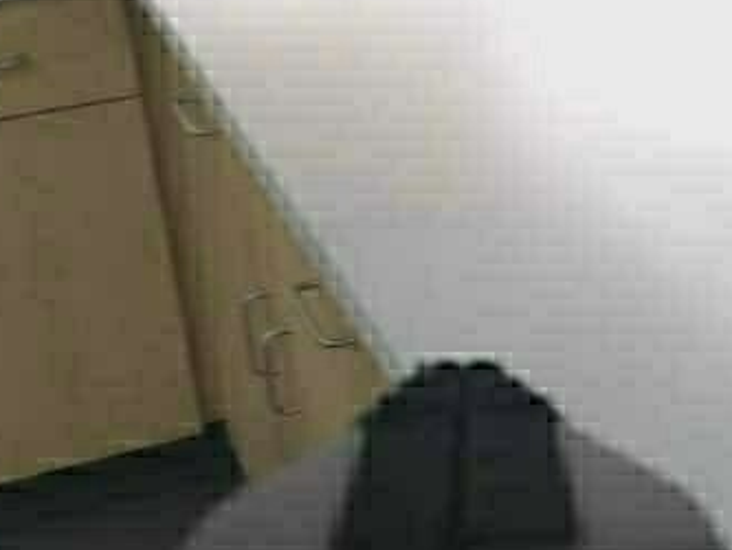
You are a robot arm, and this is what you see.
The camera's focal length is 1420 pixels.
1. Which is the more distant of the spot at pixel (612, 271) and the spot at pixel (330, 86)?
The spot at pixel (330, 86).
2. How much farther off is the spot at pixel (82, 423) than the spot at pixel (280, 397) (feet)?
The spot at pixel (82, 423) is farther by 2.0 ft.
3. Is the spot at pixel (493, 155) at less than 1.7 ft from the camera? (Y/N)
N
4. is the spot at pixel (82, 7) closer than 2 ft to the camera
(Y/N)
N
5. How far into the scene is the spot at pixel (664, 243), counting from the camera (feet)?
Approximately 3.5 ft.
6. Taking depth into account, what's the distance between the spot at pixel (330, 86) and the spot at pixel (82, 423) (feet)?
Best guess: 3.0 ft.
